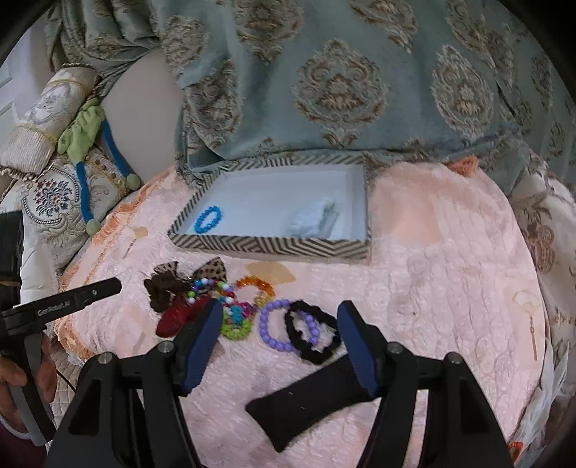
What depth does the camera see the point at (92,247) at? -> 497 millimetres
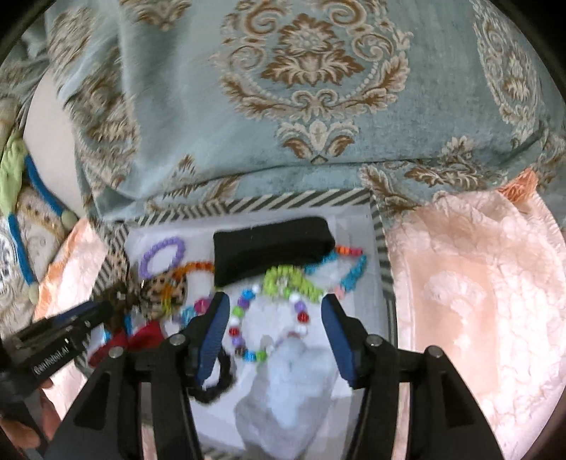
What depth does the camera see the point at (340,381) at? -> 129 millimetres
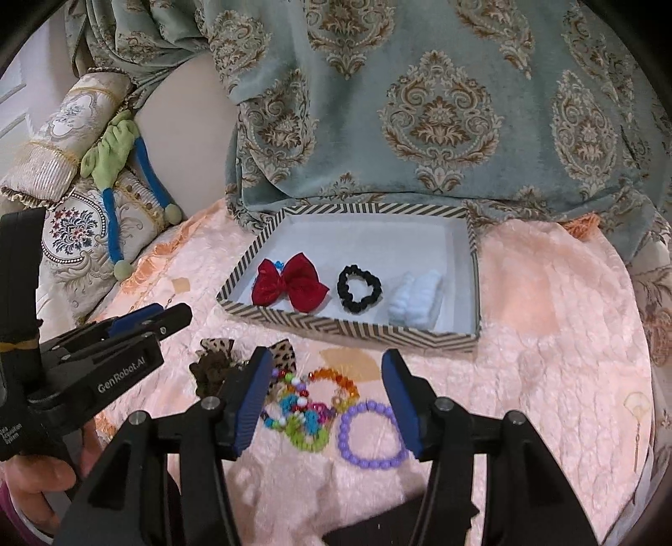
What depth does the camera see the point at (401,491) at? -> 155 millimetres
